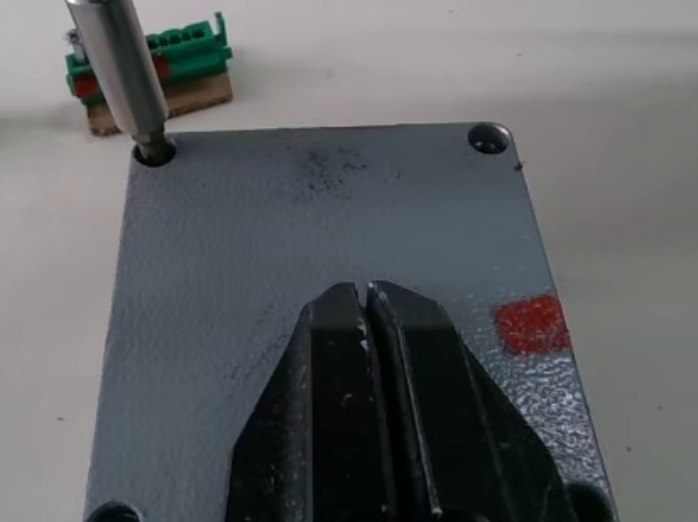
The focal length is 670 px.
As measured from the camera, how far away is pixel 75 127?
19.7 centimetres

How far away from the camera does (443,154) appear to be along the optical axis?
120 millimetres

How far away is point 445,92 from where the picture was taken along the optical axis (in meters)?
0.204

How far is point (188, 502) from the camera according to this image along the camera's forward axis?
0.088 meters

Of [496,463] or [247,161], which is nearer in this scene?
[496,463]

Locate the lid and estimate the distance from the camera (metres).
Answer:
(318, 235), 0.110 metres

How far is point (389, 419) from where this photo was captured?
0.244 ft

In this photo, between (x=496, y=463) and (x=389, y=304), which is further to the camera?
(x=389, y=304)

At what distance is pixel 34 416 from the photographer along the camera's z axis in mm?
149

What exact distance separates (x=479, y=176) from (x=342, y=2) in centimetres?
13.5

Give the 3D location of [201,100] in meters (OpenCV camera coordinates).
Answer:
(-0.045, -0.049, 0.199)

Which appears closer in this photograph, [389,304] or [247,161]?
[389,304]

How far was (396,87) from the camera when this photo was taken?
8.09 inches

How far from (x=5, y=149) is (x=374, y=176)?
0.132 metres

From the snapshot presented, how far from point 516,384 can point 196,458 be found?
46 millimetres

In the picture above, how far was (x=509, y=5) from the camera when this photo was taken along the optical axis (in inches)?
8.89

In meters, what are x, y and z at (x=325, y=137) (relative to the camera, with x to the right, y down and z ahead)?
(-0.004, -0.022, 0.119)

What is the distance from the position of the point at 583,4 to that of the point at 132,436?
0.206 m
